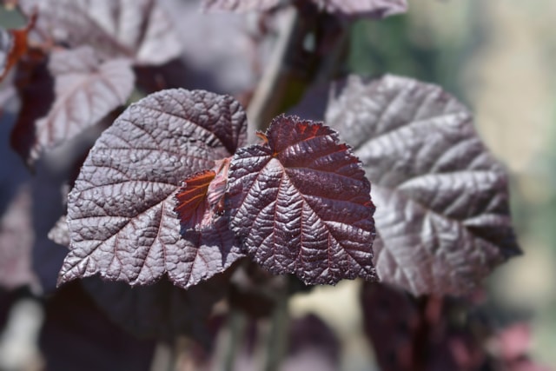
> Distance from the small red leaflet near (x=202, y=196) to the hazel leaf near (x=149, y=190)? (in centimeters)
I'd say 1.7 cm.
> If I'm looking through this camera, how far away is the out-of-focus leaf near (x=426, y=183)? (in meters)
It's roughly 0.359 m from the lens.
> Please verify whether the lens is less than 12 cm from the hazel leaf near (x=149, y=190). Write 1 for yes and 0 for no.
0
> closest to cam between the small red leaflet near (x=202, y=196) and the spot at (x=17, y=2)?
the small red leaflet near (x=202, y=196)
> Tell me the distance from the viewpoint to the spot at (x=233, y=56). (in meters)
Approximately 0.503 m.
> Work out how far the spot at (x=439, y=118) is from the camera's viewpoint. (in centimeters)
35.9 cm or so.
